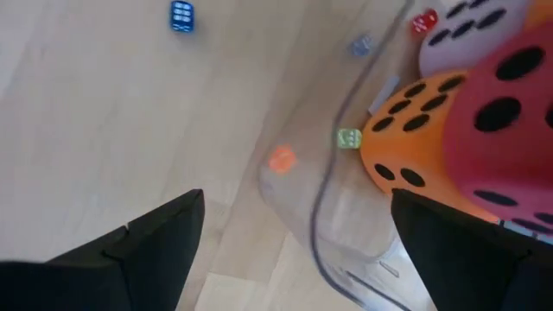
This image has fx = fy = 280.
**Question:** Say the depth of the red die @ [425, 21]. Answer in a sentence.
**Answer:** In camera coordinates, the red die @ [425, 21] has a depth of 242 millimetres.

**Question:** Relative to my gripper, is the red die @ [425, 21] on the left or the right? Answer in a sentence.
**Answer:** To bring the tool in line with the red die @ [425, 21], nudge it right.

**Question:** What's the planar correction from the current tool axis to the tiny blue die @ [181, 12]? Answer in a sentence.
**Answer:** The alignment correction needed for the tiny blue die @ [181, 12] in the end effector's frame is 68 millimetres left and 77 millimetres up.

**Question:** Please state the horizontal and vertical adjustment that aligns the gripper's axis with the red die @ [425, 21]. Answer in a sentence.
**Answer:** To line the gripper up with the red die @ [425, 21] in its own frame, it should move 119 millimetres right and 79 millimetres up.

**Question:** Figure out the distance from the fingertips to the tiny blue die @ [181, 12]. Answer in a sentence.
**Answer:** From the end effector fingertips to the tiny blue die @ [181, 12] it is 138 millimetres.

